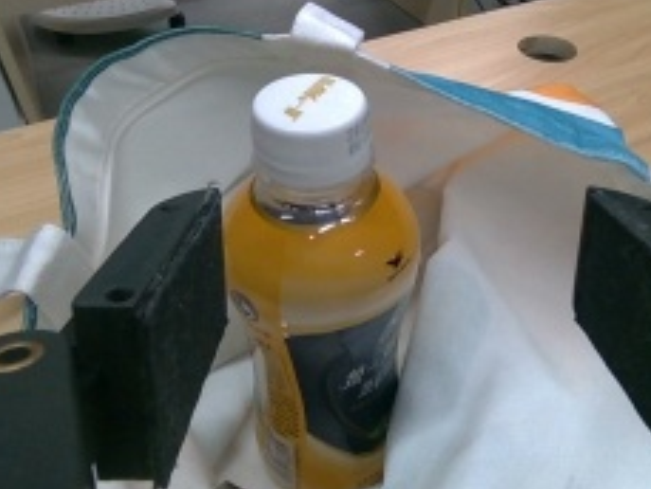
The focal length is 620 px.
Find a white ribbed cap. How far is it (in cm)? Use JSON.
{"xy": [311, 132], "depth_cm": 14.5}
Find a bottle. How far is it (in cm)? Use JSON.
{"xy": [319, 217], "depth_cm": 16.0}
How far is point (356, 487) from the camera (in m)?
0.23
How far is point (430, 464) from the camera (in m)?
0.20
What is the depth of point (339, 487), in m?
0.22
